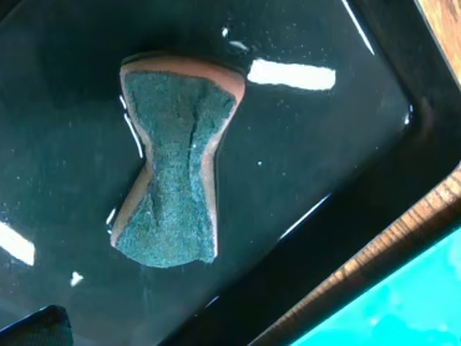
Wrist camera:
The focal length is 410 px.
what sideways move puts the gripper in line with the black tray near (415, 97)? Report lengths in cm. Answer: Estimate: 8.0 cm to the right.
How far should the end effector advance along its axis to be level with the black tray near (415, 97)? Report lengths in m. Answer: Estimated 0.145 m.
